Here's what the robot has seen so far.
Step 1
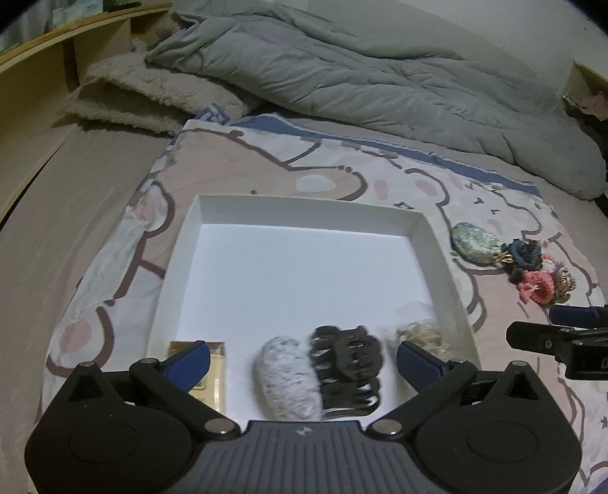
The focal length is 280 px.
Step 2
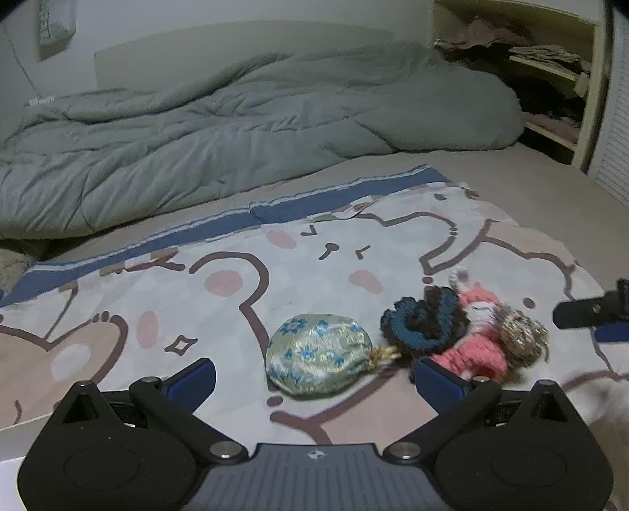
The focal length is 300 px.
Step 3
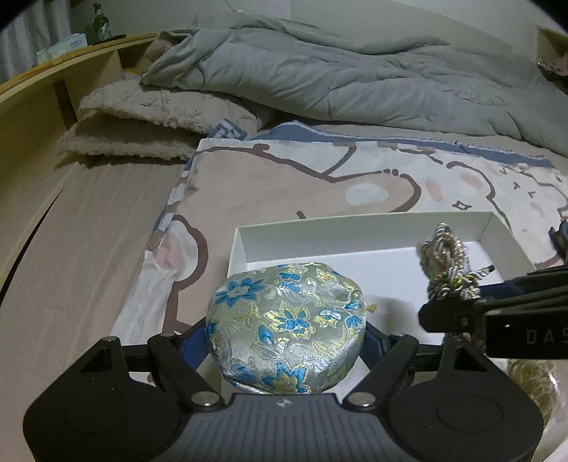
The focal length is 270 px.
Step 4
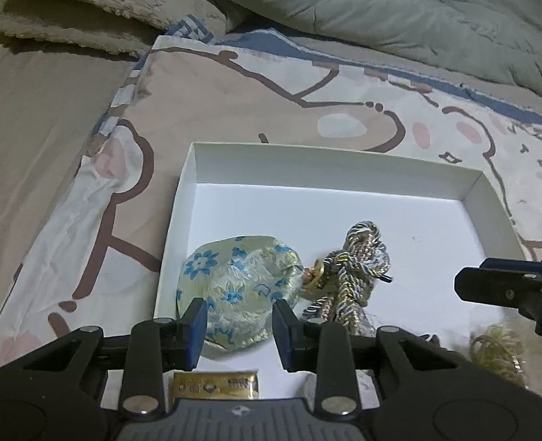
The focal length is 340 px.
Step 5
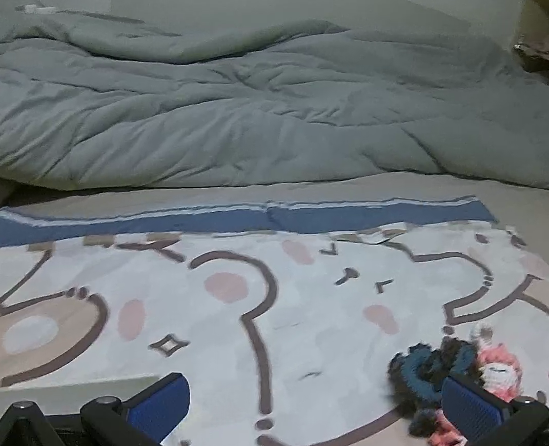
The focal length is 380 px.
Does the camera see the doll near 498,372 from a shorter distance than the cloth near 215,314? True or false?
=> True.
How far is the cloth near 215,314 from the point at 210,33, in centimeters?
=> Approximately 76.2 cm.
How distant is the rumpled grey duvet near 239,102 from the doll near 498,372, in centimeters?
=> About 59.2 cm.
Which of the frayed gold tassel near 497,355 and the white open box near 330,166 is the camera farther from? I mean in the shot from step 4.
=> I'd go with the white open box.
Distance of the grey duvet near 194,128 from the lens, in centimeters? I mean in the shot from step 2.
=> Depth: 59.6 cm.
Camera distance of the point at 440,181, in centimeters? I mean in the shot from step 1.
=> About 50.5 cm.
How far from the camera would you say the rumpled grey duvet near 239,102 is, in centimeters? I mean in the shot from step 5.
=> Depth: 67.6 cm.
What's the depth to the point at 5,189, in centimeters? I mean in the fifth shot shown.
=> It's roughly 53.9 cm from the lens.
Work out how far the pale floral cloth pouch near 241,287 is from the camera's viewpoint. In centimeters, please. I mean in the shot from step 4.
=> Roughly 22.1 cm from the viewpoint.
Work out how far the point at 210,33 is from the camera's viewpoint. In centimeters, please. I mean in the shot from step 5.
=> 86.3 cm or so.
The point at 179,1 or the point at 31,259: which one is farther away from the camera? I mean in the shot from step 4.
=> The point at 179,1 lies farther out.
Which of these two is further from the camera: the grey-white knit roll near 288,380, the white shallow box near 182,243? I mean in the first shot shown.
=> The white shallow box, I'd say.
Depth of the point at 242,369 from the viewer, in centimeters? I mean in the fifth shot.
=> That's 31.4 cm.
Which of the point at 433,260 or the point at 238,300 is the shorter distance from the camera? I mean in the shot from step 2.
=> That's the point at 238,300.
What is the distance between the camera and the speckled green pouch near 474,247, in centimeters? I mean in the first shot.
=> It's 38.5 cm away.
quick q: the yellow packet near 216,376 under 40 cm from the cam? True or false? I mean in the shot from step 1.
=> True.
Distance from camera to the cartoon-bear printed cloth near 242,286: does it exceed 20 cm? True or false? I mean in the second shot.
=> True.
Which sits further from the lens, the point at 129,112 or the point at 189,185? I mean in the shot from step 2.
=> Probably the point at 129,112.
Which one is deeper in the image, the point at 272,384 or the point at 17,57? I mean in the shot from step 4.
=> The point at 17,57, I'd say.
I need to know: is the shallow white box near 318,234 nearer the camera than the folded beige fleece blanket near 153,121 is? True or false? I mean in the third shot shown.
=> True.
